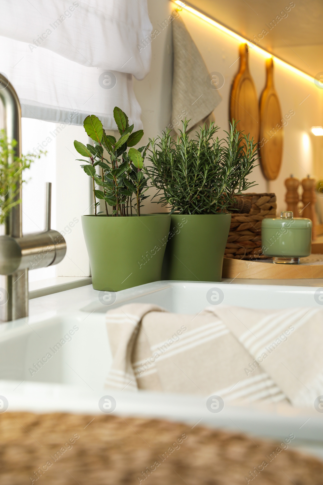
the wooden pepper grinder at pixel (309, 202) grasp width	5 cm
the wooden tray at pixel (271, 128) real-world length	41 cm
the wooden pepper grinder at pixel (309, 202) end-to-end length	22 cm
